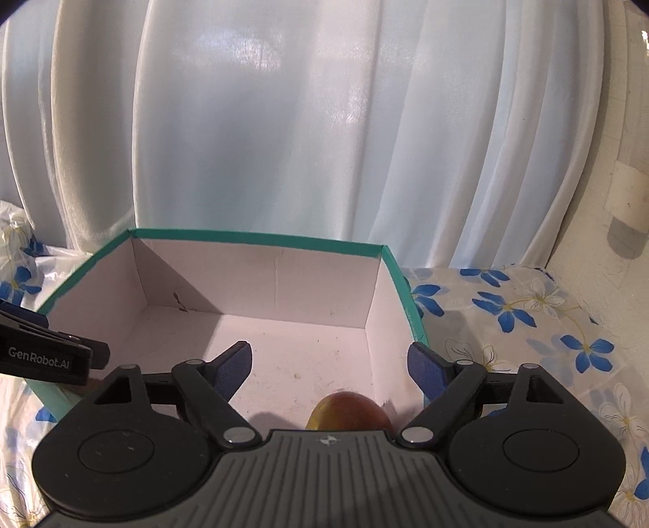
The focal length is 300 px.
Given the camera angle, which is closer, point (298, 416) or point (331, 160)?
point (298, 416)

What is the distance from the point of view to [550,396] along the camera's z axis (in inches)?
2.59

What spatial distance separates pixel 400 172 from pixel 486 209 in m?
0.150

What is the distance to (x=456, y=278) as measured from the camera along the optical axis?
0.450 meters

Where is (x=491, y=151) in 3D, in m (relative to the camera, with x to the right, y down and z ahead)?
(0.229, -0.170, 0.353)

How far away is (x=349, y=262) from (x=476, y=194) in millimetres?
244

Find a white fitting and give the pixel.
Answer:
(627,195)

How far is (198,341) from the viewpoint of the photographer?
0.965ft

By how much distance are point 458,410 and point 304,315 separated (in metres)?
0.271

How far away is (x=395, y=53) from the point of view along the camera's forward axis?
11.34 inches

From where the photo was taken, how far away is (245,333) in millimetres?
313

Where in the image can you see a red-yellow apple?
[349, 414]

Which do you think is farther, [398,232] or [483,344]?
[398,232]

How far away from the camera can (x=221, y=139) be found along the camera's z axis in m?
0.331

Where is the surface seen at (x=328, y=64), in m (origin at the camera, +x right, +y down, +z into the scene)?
(0.002, -0.246, 0.295)

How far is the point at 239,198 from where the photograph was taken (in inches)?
15.03

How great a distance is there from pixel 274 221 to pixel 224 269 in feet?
0.430

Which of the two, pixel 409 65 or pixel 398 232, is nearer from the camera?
pixel 409 65

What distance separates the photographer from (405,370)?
0.639 ft
